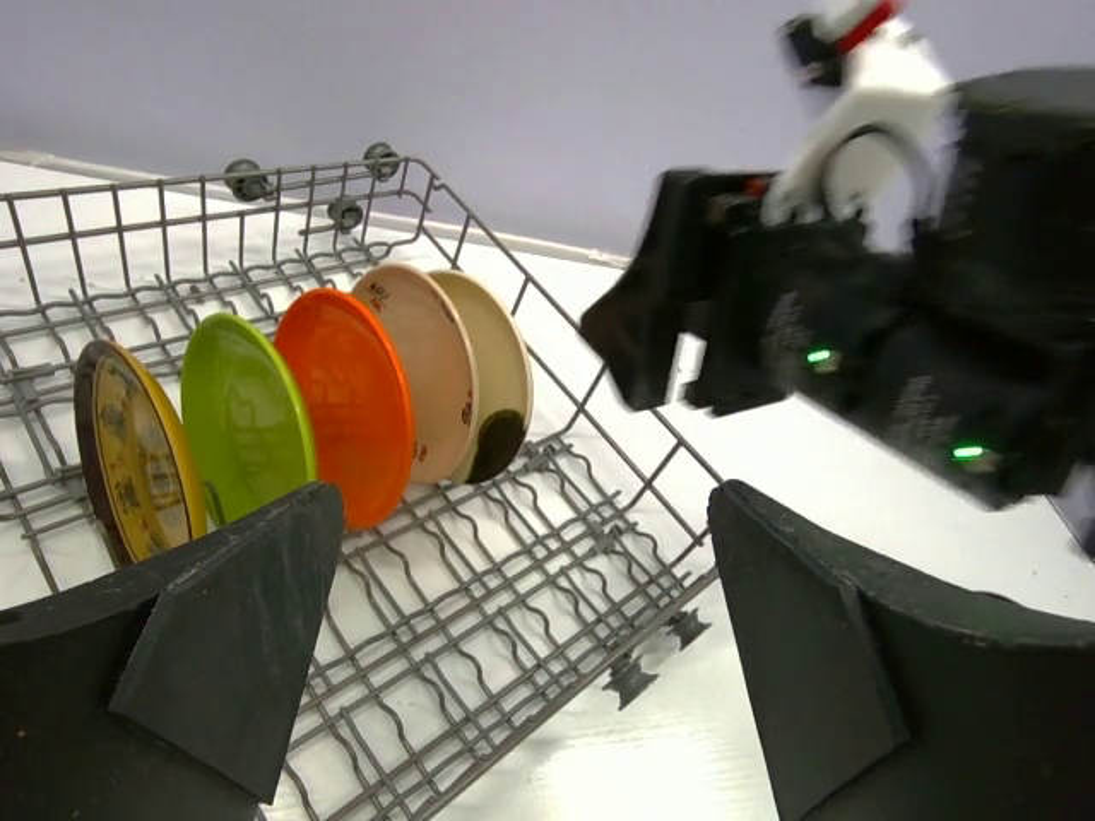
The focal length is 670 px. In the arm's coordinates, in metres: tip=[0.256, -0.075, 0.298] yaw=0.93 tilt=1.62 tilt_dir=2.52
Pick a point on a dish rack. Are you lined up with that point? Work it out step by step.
Dish rack: pixel (515, 590)
Where the gripper would land if lowered vertically: (369, 796)
Offset right in the image ≈ 0.077 m
Offset up in the image ≈ 0.133 m
Image right, in the arm's axes = (cos(yaw), sin(yaw)) = (cos(0.93), sin(0.93)) = (0.598, 0.802)
Image up, in the arm's axes = (-sin(yaw), cos(yaw)) = (-0.802, 0.598)
Move = offset right * image right + offset up * image up = 0.077 * (0.598, 0.802) + 0.133 * (-0.802, 0.598) = (-0.061, 0.141) m
Goal = tip + move = (0.256, -0.075) + (-0.061, 0.141) = (0.195, 0.066) m
Length of the move = sqrt((-0.061)^2 + 0.141^2) = 0.154 m
Lined up (within 0.02 m)? 0.154 >= 0.02, so no
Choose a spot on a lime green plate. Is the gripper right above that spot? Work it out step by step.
Lime green plate: pixel (245, 414)
Where the gripper would land if lowered vertically: (369, 796)
Offset right in the image ≈ -0.110 m
Offset up in the image ≈ 0.175 m
Image right, in the arm's axes = (cos(yaw), sin(yaw)) = (cos(0.93), sin(0.93)) = (0.598, 0.802)
Image up, in the arm's axes = (-sin(yaw), cos(yaw)) = (-0.802, 0.598)
Move = offset right * image right + offset up * image up = -0.110 * (0.598, 0.802) + 0.175 * (-0.802, 0.598) = (-0.206, 0.016) m
Goal = tip + move = (0.256, -0.075) + (-0.206, 0.016) = (0.050, -0.059) m
Length of the move = sqrt((-0.206)^2 + 0.016^2) = 0.207 m
Lined up (within 0.02 m)? 0.207 >= 0.02, so no
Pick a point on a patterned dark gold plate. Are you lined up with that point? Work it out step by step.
Patterned dark gold plate: pixel (146, 495)
Where the gripper would land if lowered vertically: (369, 796)
Offset right in the image ≈ -0.151 m
Offset up in the image ≈ 0.128 m
Image right, in the arm's axes = (cos(yaw), sin(yaw)) = (cos(0.93), sin(0.93)) = (0.598, 0.802)
Image up, in the arm's axes = (-sin(yaw), cos(yaw)) = (-0.802, 0.598)
Move = offset right * image right + offset up * image up = -0.151 * (0.598, 0.802) + 0.128 * (-0.802, 0.598) = (-0.193, -0.045) m
Goal = tip + move = (0.256, -0.075) + (-0.193, -0.045) = (0.063, -0.120) m
Length of the move = sqrt((-0.193)^2 + (-0.045)^2) = 0.198 m
Lined up (within 0.02 m)? 0.198 >= 0.02, so no
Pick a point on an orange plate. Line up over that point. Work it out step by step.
Orange plate: pixel (339, 358)
Where the gripper would land if lowered vertically: (369, 796)
Offset right in the image ≈ -0.067 m
Offset up in the image ≈ 0.217 m
Image right, in the arm's axes = (cos(yaw), sin(yaw)) = (cos(0.93), sin(0.93)) = (0.598, 0.802)
Image up, in the arm's axes = (-sin(yaw), cos(yaw)) = (-0.802, 0.598)
Move = offset right * image right + offset up * image up = -0.067 * (0.598, 0.802) + 0.217 * (-0.802, 0.598) = (-0.214, 0.076) m
Goal = tip + move = (0.256, -0.075) + (-0.214, 0.076) = (0.042, 0.001) m
Length of the move = sqrt((-0.214)^2 + 0.076^2) = 0.227 m
Lined up already (within 0.02 m)? 0.227 >= 0.02, so no
